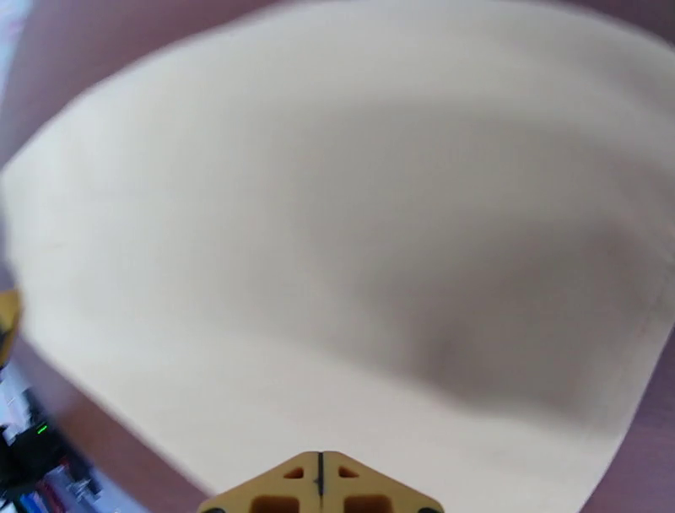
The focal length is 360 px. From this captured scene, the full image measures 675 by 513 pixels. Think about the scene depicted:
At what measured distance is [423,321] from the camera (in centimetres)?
11.2

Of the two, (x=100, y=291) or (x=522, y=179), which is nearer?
(x=522, y=179)

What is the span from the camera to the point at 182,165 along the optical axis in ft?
0.448

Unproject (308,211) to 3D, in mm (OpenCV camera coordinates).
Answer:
(-7, -23, 118)

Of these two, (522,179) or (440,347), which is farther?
(440,347)

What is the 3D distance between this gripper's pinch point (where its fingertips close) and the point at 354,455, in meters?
0.048

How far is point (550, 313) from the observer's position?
95 millimetres

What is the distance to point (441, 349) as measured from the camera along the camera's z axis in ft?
0.364

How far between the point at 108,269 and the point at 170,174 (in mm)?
77

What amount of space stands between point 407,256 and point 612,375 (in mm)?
86

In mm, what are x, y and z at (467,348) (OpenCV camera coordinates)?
(44, 22, 108)

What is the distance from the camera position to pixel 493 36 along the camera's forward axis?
3.23 inches

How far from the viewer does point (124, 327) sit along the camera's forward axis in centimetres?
17.7

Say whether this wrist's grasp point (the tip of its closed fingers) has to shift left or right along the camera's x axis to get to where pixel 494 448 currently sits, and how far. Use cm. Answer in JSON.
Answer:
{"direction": "right", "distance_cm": 5.8}

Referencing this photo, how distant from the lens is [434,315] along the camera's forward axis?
0.110 metres

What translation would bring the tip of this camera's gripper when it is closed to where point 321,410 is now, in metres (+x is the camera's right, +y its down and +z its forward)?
(-0.006, 0.002, 0.043)

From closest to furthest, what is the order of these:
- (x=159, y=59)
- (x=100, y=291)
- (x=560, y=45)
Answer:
(x=560, y=45), (x=159, y=59), (x=100, y=291)

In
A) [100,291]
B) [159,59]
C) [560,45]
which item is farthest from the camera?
[100,291]

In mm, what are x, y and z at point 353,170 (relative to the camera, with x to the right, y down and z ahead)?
(7, -35, 110)

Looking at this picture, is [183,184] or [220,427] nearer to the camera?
[183,184]

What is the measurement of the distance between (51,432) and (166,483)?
0.988 feet

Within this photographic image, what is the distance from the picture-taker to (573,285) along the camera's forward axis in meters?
0.090

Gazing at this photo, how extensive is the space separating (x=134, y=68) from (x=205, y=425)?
194 mm

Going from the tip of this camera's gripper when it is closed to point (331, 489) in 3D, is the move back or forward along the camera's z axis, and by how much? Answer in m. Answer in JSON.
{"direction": "back", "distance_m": 0.022}

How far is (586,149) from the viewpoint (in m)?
0.080

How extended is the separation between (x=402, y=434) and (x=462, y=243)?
0.072 m

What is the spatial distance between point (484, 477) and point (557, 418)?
0.037 m
